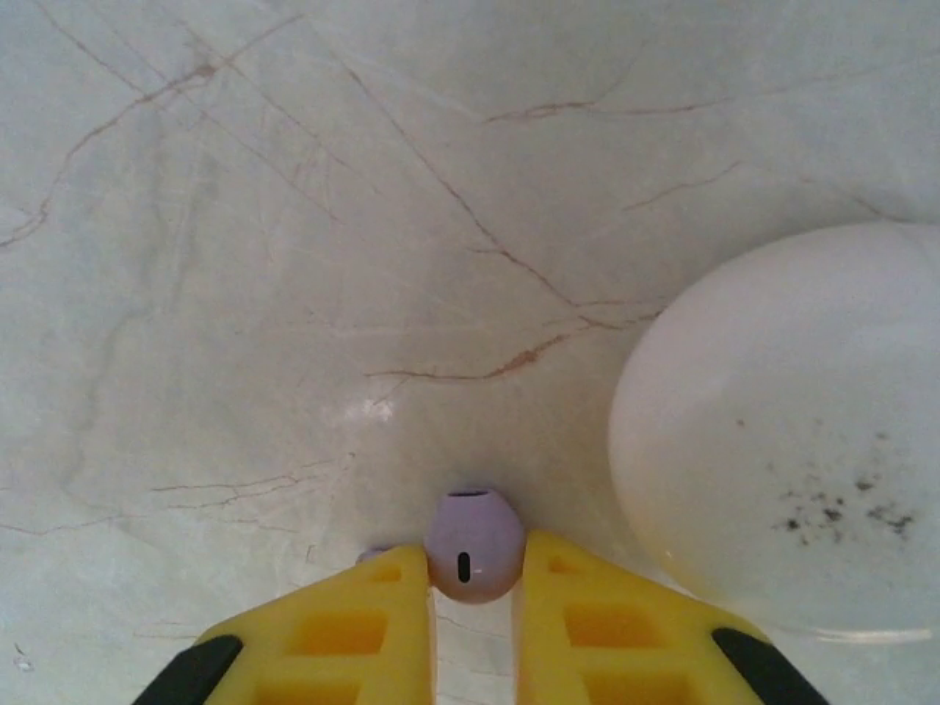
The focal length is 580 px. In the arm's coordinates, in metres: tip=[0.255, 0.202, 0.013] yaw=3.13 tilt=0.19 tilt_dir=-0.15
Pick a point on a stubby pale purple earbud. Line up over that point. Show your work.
Stubby pale purple earbud: pixel (472, 548)
Going straight down, the gripper lands at: (472, 572)
Gap right in the image ≈ 0.001 m
Gap up in the image ≈ 0.010 m
Image right, in the arm's axes = (cos(yaw), sin(yaw)) = (cos(3.13), sin(3.13)) = (-1.000, 0.012)
Image up, in the arm's axes = (-sin(yaw), cos(yaw)) = (-0.012, -1.000)
Move = gap right × image right + gap up × image up = 0.001 × (-1.000, 0.012) + 0.010 × (-0.012, -1.000) = (-0.001, -0.010) m
Goal = tip + move = (0.255, 0.202) + (-0.001, -0.010) = (0.254, 0.192) m
Distance to move = √((-0.001)² + (-0.010)²) = 0.010 m
Lined up before moving (within 0.02 m)? 0.010 < 0.02, so yes
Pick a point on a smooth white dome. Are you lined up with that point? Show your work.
Smooth white dome: pixel (786, 439)
Going straight down, the gripper lands at: (472, 572)
Gap right in the image ≈ 0.035 m
Gap up in the image ≈ 0.039 m
Image right, in the arm's axes = (cos(yaw), sin(yaw)) = (cos(3.13), sin(3.13)) = (-1.000, 0.012)
Image up, in the arm's axes = (-sin(yaw), cos(yaw)) = (-0.012, -1.000)
Move = gap right × image right + gap up × image up = 0.035 × (-1.000, 0.012) + 0.039 × (-0.012, -1.000) = (-0.035, -0.039) m
Goal = tip + move = (0.255, 0.202) + (-0.035, -0.039) = (0.220, 0.163) m
Distance to move = √((-0.035)² + (-0.039)²) = 0.052 m
Lined up (within 0.02 m)? 0.052 ≥ 0.02, so no
